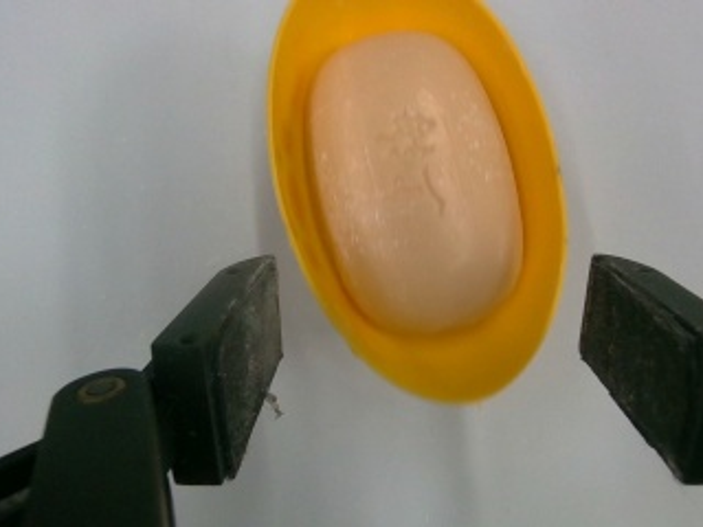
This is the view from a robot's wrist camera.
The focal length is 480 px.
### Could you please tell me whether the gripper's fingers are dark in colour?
Yes, they are dark.

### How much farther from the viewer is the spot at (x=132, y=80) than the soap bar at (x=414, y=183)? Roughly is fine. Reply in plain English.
Depth-wise, the spot at (x=132, y=80) exceeds the soap bar at (x=414, y=183) by 41 millimeters.

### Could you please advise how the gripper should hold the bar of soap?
Gently but securely; it may slip.

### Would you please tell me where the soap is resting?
The soap is in the yellow oval dish.

